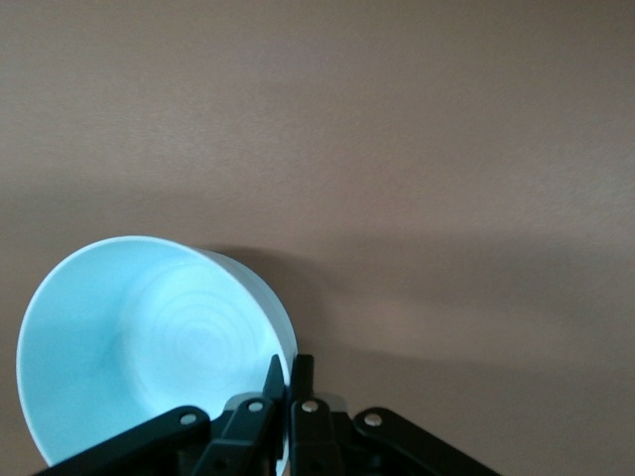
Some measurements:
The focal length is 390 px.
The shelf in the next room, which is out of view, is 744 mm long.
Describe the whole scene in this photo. A black gripper at the bottom of the view is holding the rim of a round, pale blue container that looks like a cup or bowl. The open side of the container faces the camera, showing an empty interior. Behind it is a plain brownish surface with soft shadows.
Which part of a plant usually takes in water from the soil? The roots usually take in water from the soil.
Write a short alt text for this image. A black gripper pinches the rim of an empty light blue cup-like container against a plain brown surface.
The spot at pixel (56, 290) and the blue bowl seen at (139, 346): which is further from the camera? The blue bowl seen at (139, 346) is more distant.
Give me the range from the camera to the spot at pixel (261, 178). Roughly 182 mm.
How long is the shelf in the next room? The shelf in the next room is 744 mm long.
